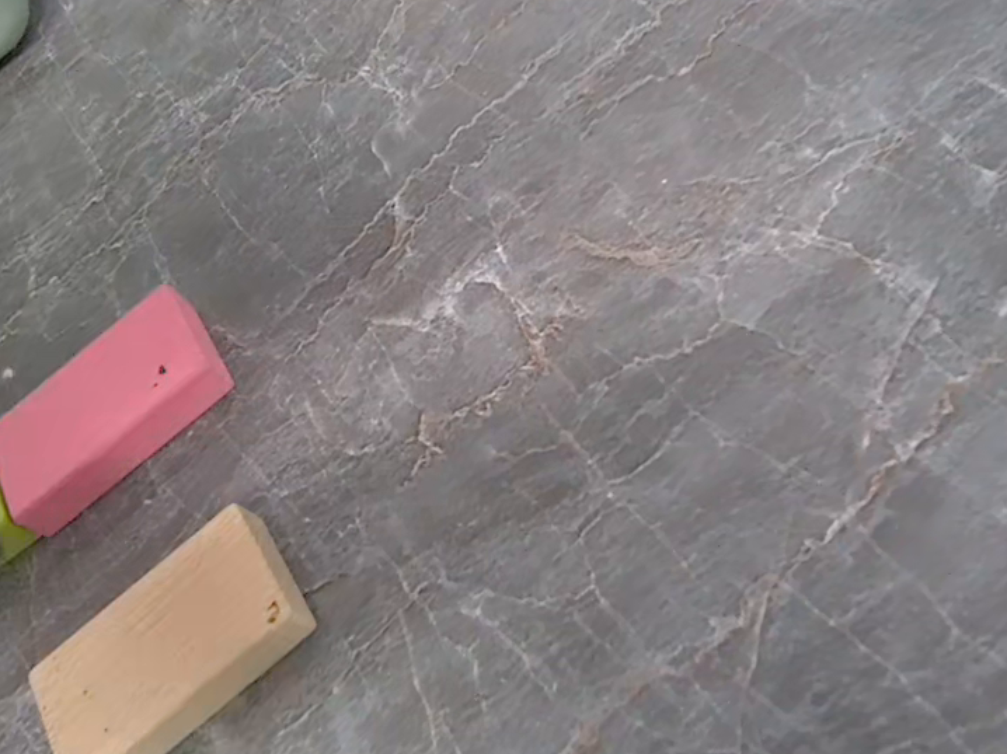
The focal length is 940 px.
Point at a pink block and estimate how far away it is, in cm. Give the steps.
Location: (147, 377)
Edge pixels: (3, 496), (206, 330)
Size in pixels = √((206 − 3)² + (496 − 330)²) = 262 px
Physical size ≈ 6.3 cm
Distance = focal length × physical size / size in pixels = 940 × 6.3 / 262 = 22.6 cm
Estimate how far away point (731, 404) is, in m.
0.19
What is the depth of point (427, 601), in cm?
19.8
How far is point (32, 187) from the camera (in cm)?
29.7
